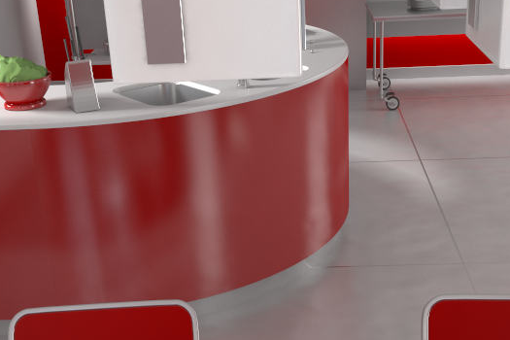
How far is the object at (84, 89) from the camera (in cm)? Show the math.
Edges: (75, 60), (84, 112)
Physical span: about 19.5 cm
Span in the image = sqrt((84 - 75)^2 + (112 - 60)^2) = 53 px
Focal length: about 860 px
Depth = focal length * physical span / span in the image = 860 * 19.5 / 53 = 316.4 cm
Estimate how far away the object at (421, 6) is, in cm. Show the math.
Edges: (407, 8), (437, 7)
Physical span: about 21.6 cm
Span in the image = sqrt((437 - 407)^2 + (8 - 7)^2) = 30 px
Depth = focal length * physical span / span in the image = 860 * 21.6 / 30 = 619.2 cm
